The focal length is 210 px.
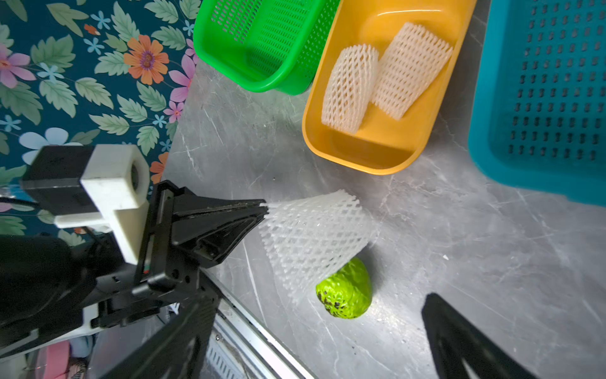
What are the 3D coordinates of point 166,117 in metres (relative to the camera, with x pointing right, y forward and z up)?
(-0.422, 0.611, 0.182)

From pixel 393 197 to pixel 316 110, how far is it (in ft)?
0.516

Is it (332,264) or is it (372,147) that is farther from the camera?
(372,147)

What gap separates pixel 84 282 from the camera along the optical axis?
0.566 feet

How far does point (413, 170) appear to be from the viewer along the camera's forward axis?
0.286 meters

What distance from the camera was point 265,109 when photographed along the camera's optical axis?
16.76 inches

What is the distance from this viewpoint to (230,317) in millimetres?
404

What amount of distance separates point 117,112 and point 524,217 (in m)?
0.801

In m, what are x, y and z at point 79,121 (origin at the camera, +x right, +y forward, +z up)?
(-0.532, 0.484, 0.134)

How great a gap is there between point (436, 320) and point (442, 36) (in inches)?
13.09

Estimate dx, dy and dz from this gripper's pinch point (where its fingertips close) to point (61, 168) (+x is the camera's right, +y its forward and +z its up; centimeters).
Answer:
(-14.1, 2.3, 5.9)

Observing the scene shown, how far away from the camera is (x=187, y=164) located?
0.531m

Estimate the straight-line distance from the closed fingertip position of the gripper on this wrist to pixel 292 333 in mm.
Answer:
303

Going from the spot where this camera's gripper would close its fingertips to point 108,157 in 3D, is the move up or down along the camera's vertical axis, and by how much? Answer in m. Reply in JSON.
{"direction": "up", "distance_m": 0.066}

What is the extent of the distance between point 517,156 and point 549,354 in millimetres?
188

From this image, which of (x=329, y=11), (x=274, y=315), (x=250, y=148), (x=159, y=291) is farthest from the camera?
(x=250, y=148)

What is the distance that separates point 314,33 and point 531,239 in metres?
0.348

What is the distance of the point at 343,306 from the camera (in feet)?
0.803

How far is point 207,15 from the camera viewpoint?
0.386 meters

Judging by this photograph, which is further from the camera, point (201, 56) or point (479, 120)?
point (201, 56)

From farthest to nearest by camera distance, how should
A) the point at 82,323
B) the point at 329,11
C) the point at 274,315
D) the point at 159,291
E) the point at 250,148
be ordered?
the point at 250,148
the point at 274,315
the point at 329,11
the point at 82,323
the point at 159,291

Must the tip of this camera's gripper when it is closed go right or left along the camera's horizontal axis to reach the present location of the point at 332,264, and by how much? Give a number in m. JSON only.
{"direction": "right", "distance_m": 0.021}

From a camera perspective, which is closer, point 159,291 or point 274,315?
point 159,291

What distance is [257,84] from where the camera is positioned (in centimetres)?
30.1

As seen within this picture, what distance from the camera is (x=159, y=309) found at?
0.590 ft

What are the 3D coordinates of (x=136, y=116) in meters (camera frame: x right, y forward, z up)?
(-0.465, 0.560, 0.169)

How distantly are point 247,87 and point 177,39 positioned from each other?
1.419 feet
